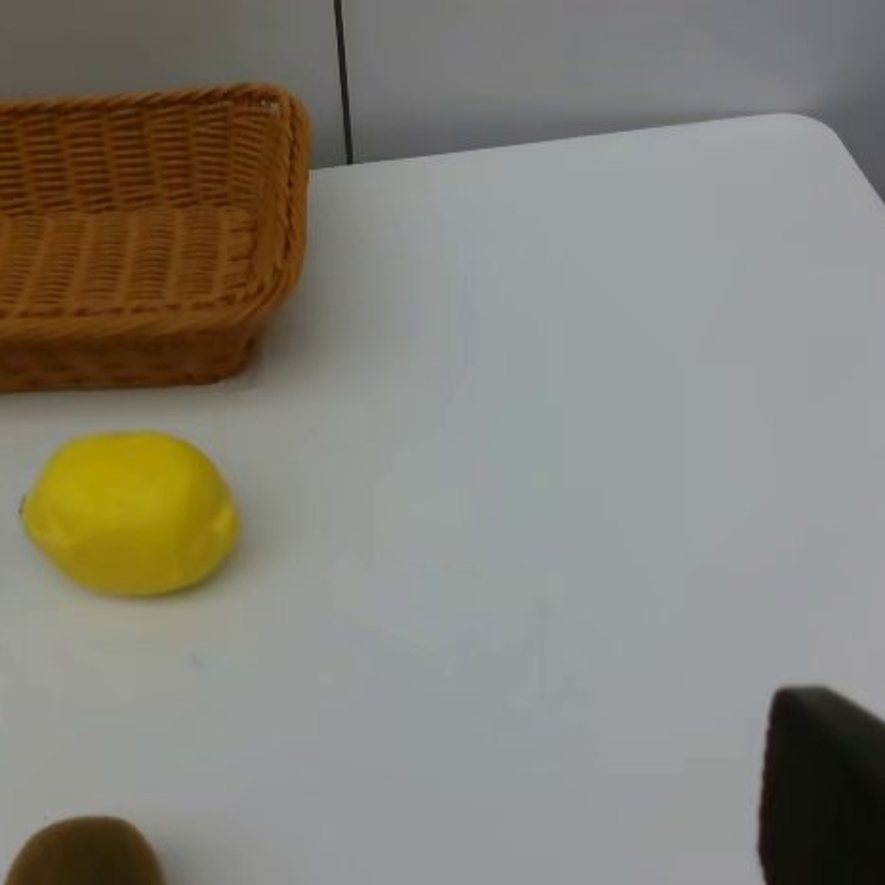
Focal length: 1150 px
Query: To reach the lemon, which vertical direction in the picture must the brown kiwi travel?
Result: up
Query: Hey, the gripper's getting a bit close to the lemon — which way should it scoot sideways to line up?
Result: left
Query: State which way the brown kiwi must move sideways for it to be horizontally centred in the photo.
Result: right
